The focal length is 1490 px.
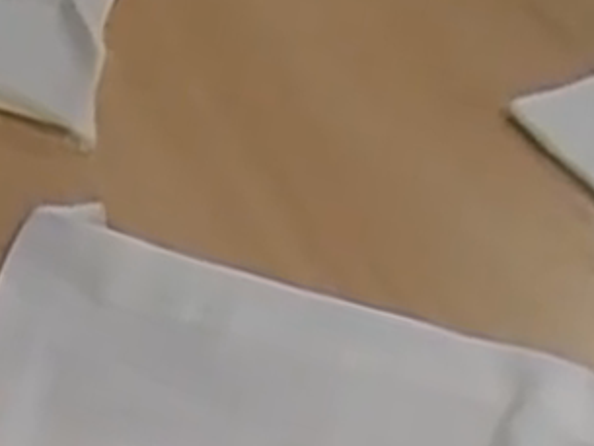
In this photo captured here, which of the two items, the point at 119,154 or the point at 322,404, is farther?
the point at 119,154

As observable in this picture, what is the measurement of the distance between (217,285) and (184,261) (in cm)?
1.6

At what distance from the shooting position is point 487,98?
65.1 centimetres

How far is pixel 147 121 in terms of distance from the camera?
0.633 metres

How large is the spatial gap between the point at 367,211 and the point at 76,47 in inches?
5.80

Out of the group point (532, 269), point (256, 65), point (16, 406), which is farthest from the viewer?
point (256, 65)

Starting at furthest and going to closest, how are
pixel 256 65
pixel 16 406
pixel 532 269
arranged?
pixel 256 65 > pixel 532 269 > pixel 16 406

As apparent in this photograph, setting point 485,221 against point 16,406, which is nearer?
point 16,406

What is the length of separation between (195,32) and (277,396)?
0.215m

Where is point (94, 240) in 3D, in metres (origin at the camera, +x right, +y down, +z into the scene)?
(-0.075, 0.007, 0.556)

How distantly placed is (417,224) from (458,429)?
0.103 m

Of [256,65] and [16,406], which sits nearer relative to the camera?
[16,406]

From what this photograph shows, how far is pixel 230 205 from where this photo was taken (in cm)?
60.2

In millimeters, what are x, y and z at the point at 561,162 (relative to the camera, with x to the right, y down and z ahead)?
(108, -25, 624)

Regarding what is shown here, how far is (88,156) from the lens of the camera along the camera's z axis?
0.608 m

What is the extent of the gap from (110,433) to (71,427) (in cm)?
1.3

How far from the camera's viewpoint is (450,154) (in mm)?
628

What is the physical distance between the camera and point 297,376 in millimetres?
531

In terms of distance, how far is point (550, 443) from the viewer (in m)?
0.520

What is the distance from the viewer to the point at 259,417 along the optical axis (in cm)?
51.3

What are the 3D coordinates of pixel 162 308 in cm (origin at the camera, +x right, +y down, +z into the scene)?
(-4.9, 3.1, 54.1)

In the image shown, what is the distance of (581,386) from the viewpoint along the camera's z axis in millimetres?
541

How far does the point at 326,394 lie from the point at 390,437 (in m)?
0.027
